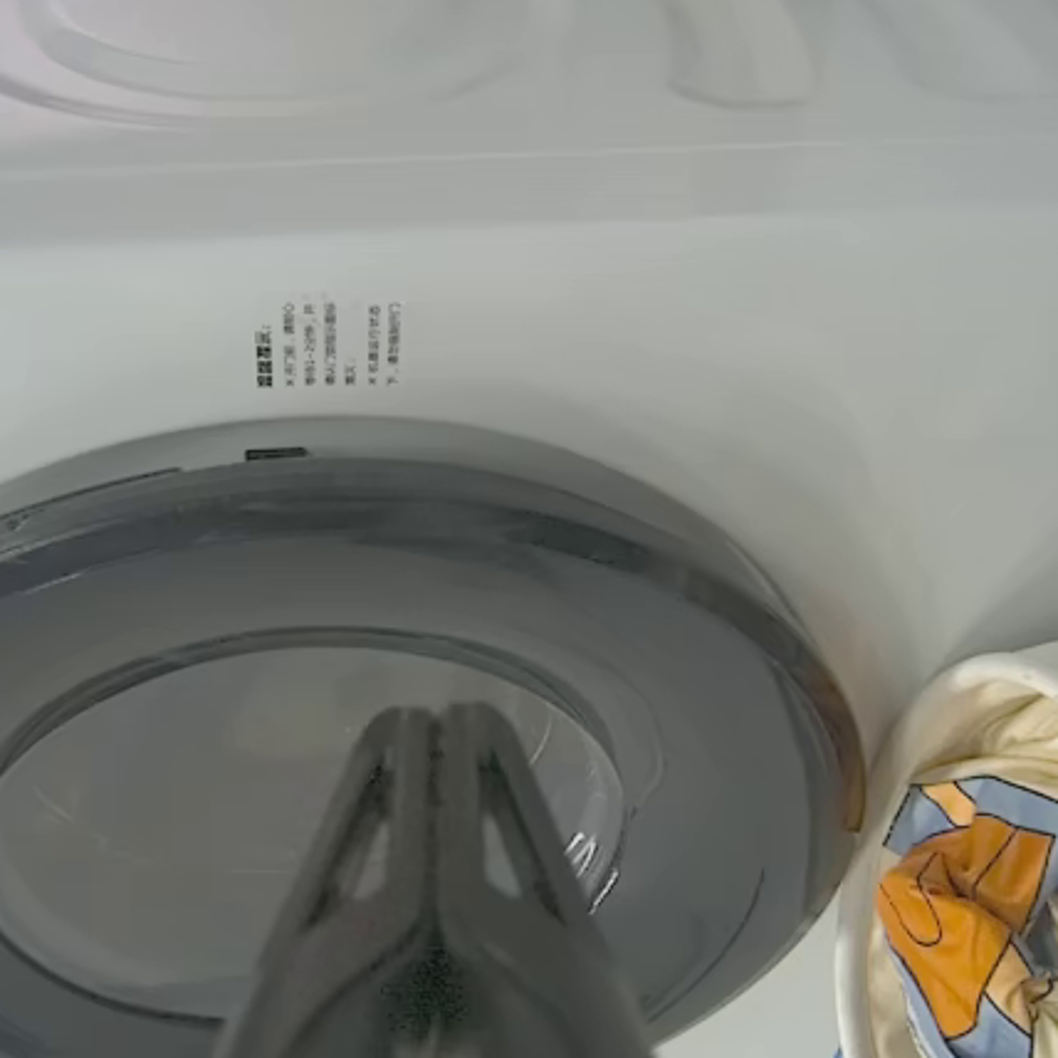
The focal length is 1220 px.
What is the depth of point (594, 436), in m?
0.44
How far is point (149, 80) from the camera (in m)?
0.46
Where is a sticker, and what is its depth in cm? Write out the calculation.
Position in the image: (332, 339)
Edge pixels: (250, 342), (404, 342)
Apparent size = 404 - 250 = 154 px
Real size: about 5.0 cm
Distance from the camera = focal length * real size / apparent size = 1220 * 5.0 / 154 = 39.6 cm
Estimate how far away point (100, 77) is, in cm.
45.8
